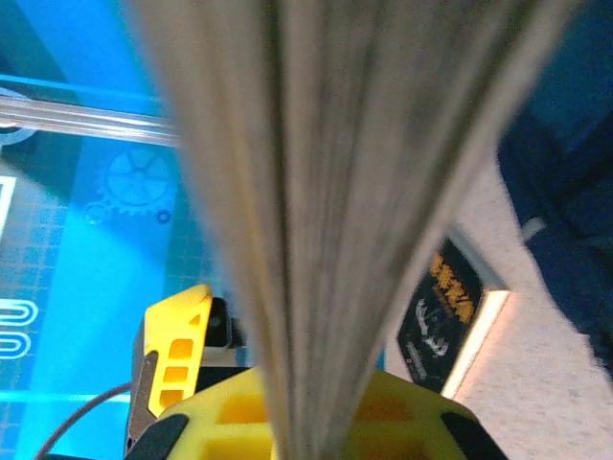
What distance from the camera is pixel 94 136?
0.73m

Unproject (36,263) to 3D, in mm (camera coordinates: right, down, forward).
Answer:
(-482, 52, 660)

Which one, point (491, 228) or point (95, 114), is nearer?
point (491, 228)

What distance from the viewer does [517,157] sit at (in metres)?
0.28

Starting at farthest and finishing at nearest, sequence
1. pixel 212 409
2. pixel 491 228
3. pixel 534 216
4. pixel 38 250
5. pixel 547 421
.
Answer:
1. pixel 38 250
2. pixel 491 228
3. pixel 547 421
4. pixel 534 216
5. pixel 212 409

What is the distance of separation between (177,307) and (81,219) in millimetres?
632

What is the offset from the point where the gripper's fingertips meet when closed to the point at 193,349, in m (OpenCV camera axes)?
(-0.055, 0.020, 0.083)

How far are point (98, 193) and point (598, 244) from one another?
0.76 metres

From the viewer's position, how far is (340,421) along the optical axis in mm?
60

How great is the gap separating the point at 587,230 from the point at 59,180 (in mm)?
804

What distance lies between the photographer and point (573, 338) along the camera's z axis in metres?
0.29

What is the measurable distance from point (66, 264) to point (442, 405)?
0.76 meters

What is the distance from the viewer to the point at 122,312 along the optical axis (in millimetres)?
670

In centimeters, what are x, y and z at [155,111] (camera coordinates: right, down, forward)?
(-29.4, -23.6, 72.1)

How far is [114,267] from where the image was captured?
686 millimetres

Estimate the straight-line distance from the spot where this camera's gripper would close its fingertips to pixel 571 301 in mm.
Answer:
212

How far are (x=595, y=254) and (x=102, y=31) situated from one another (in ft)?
2.09

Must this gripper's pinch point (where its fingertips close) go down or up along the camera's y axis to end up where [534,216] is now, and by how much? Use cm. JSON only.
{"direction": "up", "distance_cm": 4.7}

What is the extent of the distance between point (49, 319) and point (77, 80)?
16.41 inches

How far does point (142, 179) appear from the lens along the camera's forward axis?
0.73 meters

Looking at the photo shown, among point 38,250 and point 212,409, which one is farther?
point 38,250

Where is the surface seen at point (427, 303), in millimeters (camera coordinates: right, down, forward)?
(160, 93, 499)

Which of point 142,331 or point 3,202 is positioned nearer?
point 142,331

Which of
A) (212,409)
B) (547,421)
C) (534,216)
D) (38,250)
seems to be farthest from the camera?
(38,250)

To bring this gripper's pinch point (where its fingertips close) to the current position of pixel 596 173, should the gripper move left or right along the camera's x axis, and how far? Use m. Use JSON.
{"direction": "right", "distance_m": 0.163}

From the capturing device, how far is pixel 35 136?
71.3cm

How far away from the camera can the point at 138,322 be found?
66.9 centimetres
